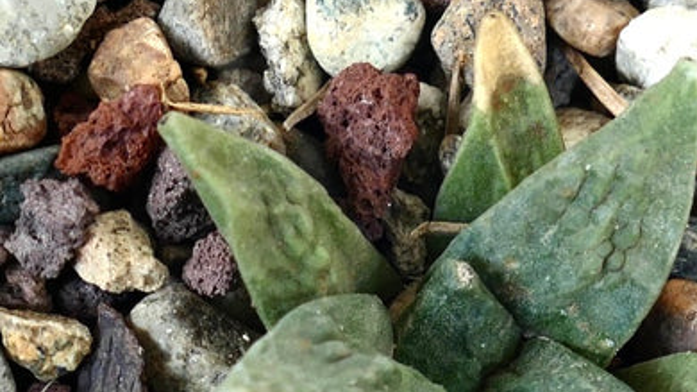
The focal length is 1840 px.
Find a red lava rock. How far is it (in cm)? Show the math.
Location: (370, 136)
Opposite edges: (369, 237), (370, 65)
Apparent span = sqrt((370 - 369)**2 + (237 - 65)**2) = 172 px
True span ~ 1.9 cm
Depth = focal length * true span / apparent span = 1840 * 1.9 / 172 = 20.3 cm
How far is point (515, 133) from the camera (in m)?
0.198
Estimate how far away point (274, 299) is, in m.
0.182
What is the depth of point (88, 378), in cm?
19.7
